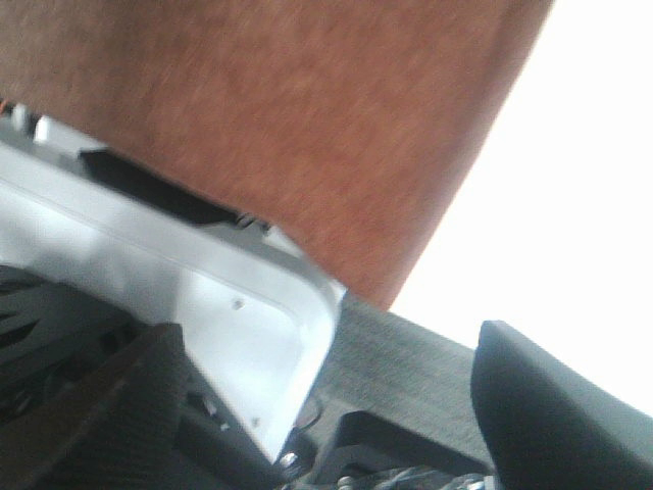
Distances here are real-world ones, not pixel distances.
Operator: Please give distance of the point at <485, 346> from the point at <271, 210>.
Robot: 164 millimeters
Operator: The point at <466, 76> is how far from the point at <490, 232>?
Robot: 75 millimeters
Operator: Let me know the depth of the point at <490, 232>.
Robot: 249 millimeters
